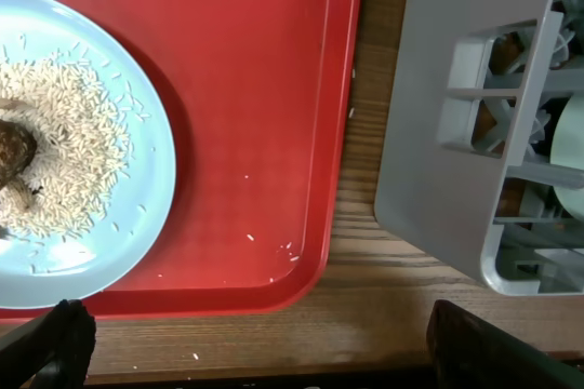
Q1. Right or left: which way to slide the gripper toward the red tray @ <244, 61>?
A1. Left.

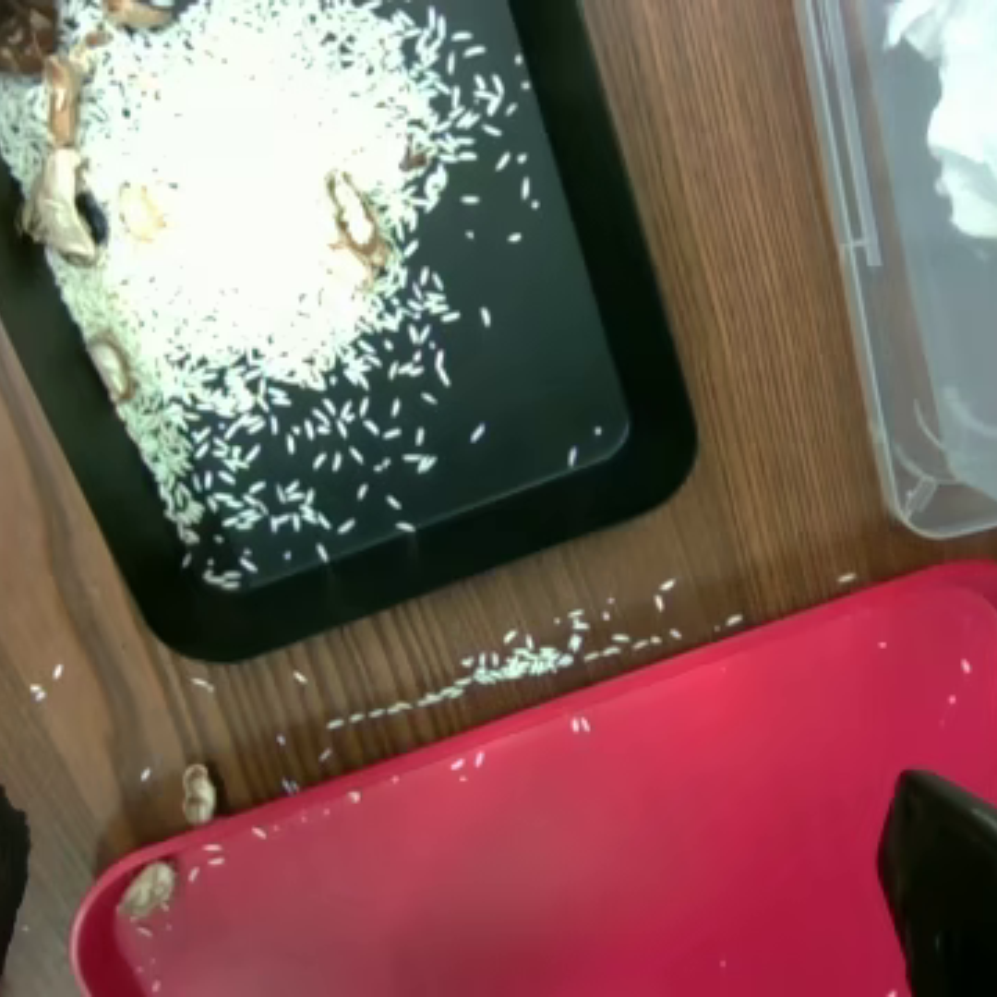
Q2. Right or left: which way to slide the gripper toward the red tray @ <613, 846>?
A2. Right.

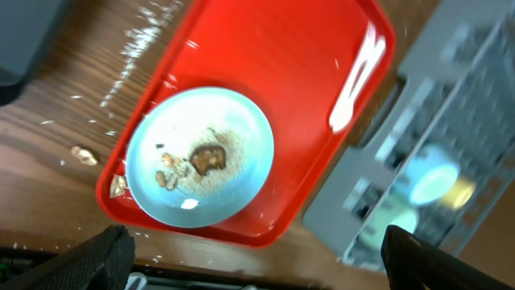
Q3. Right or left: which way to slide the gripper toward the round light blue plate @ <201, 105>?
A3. Left.

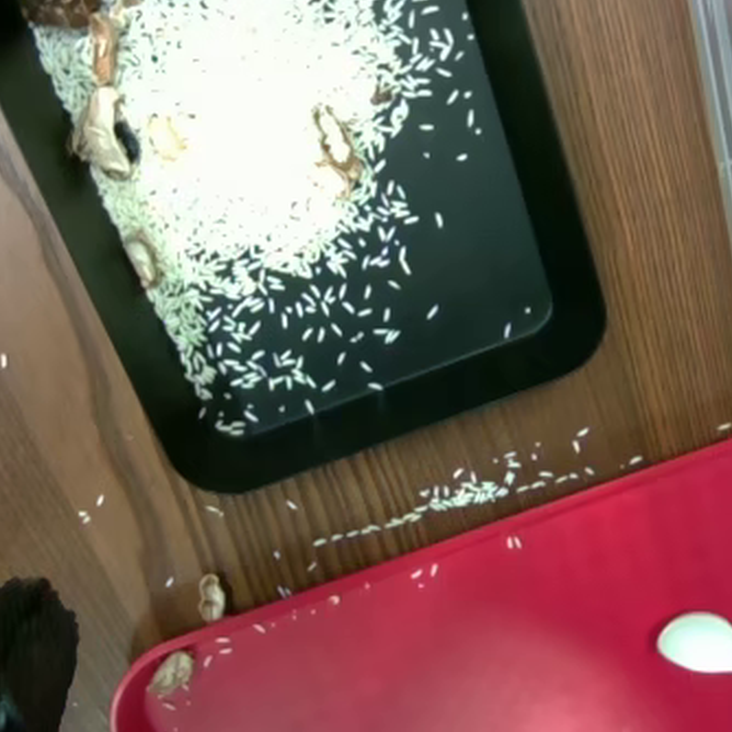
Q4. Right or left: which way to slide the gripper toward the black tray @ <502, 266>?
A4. Right.

